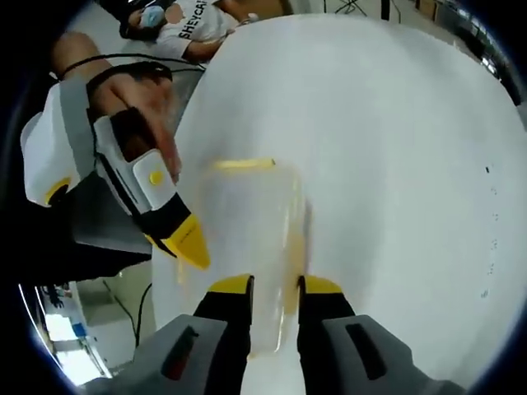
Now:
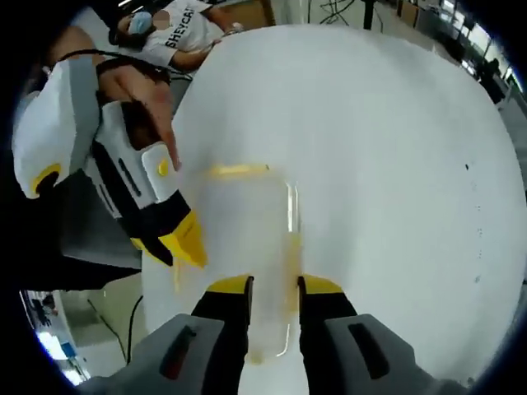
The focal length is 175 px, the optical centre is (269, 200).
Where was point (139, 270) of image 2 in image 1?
[151, 258]
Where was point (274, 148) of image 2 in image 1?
[282, 143]
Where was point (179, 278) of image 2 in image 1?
[186, 271]
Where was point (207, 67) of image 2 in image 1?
[218, 59]
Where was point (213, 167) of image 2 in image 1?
[221, 161]
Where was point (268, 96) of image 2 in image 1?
[278, 88]
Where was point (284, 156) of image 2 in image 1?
[292, 151]
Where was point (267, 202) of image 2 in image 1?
[272, 199]
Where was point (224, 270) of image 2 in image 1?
[228, 265]
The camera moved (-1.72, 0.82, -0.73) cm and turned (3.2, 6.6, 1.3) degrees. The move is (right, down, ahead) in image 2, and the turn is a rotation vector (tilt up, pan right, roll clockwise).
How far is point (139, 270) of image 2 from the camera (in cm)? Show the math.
Match in image 1: (151, 258)
Lens distortion: too large to triangulate
Estimated depth ≈ 23.3 cm
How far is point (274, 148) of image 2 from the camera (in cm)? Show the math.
Match in image 1: (282, 143)
Lens distortion: small
Corrected for the turn = (282, 143) rotated by (-3.2, -6.6, -1.3) degrees = (261, 154)
Shift in x = 261 − 274 = -13 px
Pixels from centre = 261 − 269 = -8 px
Depth = (focal length × move right − pixels from centre × move ahead) / shift = (175 × (-1.72) − (-8) × (-0.73)) / (-13) = (-301 − 5.84) / (-13) = -306.84 / (-13) = 23.6 cm
